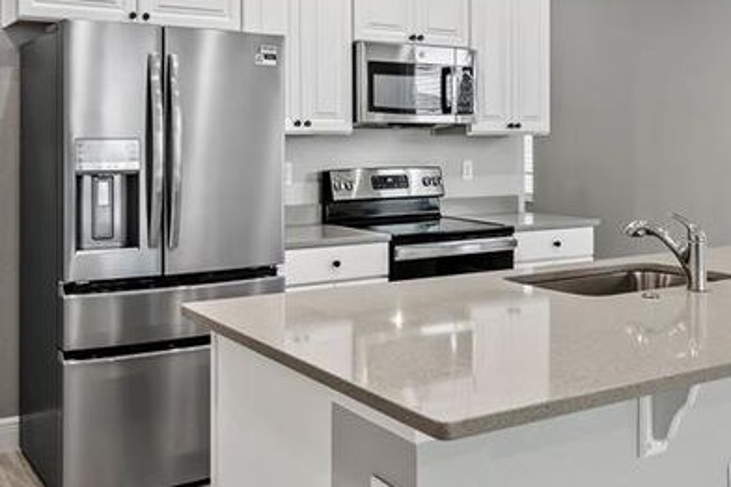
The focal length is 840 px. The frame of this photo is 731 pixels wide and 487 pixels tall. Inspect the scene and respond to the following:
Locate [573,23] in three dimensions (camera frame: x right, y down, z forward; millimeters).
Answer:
(1609, -1727, 6562)

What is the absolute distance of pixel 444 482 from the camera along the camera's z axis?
156cm

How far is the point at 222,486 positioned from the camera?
2138 millimetres

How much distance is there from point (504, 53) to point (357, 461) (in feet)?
11.2

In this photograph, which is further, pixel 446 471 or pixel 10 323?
pixel 10 323

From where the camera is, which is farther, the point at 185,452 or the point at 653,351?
the point at 185,452

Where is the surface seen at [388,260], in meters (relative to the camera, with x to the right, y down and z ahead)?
(0.10, 0.07, 3.87)

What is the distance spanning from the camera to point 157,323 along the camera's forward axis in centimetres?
315

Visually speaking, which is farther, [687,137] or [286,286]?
[687,137]

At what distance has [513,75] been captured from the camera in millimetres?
4704

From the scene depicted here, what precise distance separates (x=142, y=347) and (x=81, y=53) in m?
1.10

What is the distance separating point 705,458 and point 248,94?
6.59 ft

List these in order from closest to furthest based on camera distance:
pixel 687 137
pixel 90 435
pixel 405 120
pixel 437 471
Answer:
pixel 437 471
pixel 90 435
pixel 405 120
pixel 687 137

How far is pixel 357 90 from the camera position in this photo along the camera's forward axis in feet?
13.6

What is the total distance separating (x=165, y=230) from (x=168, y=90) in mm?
525

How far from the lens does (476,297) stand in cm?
229

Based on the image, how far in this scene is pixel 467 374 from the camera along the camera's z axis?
5.17ft

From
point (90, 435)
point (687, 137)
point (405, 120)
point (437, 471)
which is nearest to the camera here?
point (437, 471)

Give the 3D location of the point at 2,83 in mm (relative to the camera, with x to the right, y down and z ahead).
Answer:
(-1544, -681, 3425)

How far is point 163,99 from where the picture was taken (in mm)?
3066

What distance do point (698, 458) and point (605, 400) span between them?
0.81 meters

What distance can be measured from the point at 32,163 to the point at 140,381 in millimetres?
966

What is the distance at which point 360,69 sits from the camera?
13.5 ft
